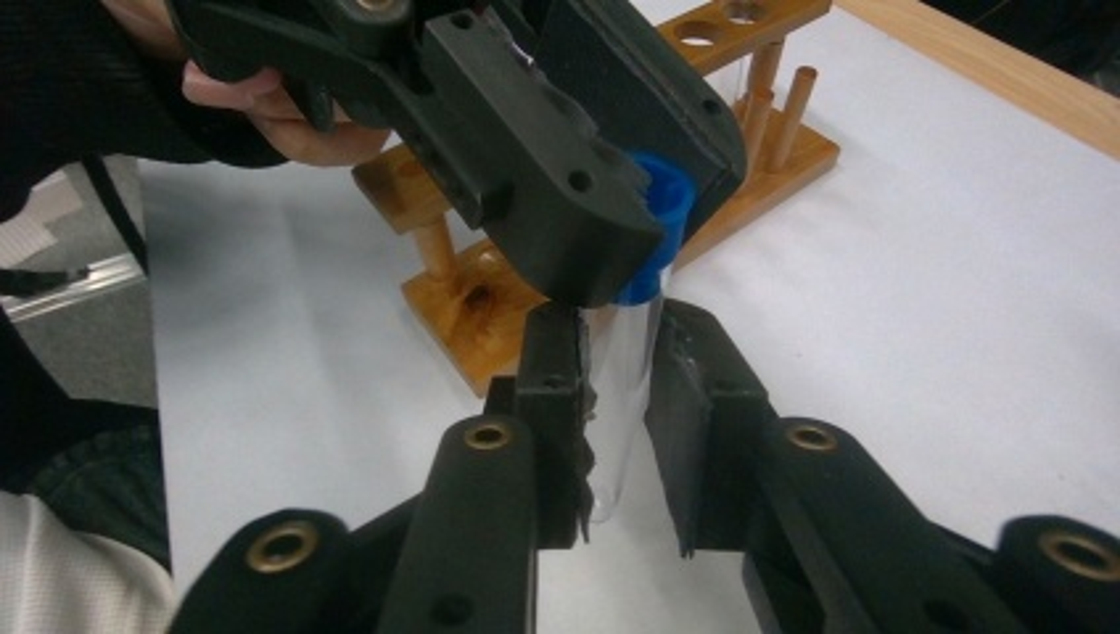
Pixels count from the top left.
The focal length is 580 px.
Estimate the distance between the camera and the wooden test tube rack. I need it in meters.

Seen from the camera, the wooden test tube rack lies at a depth of 0.26m.

